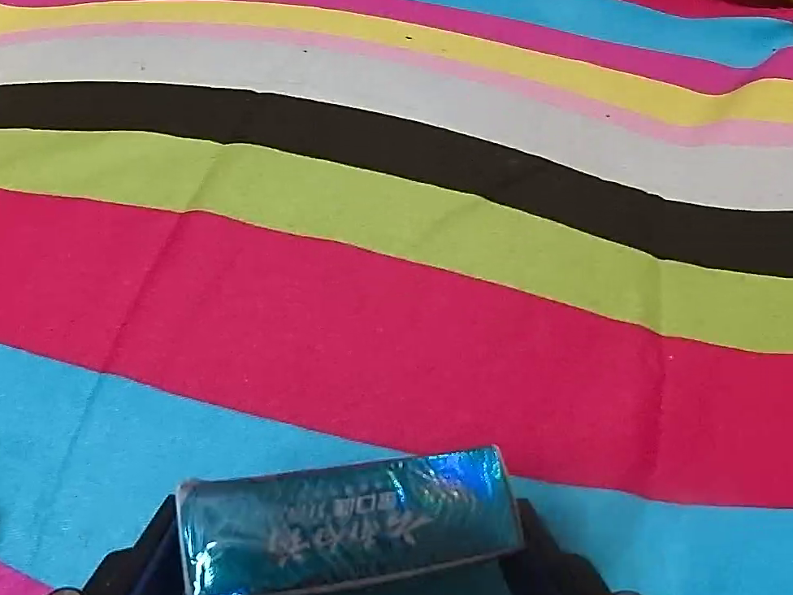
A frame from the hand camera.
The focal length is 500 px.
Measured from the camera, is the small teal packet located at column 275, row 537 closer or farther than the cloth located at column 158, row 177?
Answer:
closer
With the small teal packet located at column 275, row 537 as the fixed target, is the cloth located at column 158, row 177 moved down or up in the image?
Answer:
down
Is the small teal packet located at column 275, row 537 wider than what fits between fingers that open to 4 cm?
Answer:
no
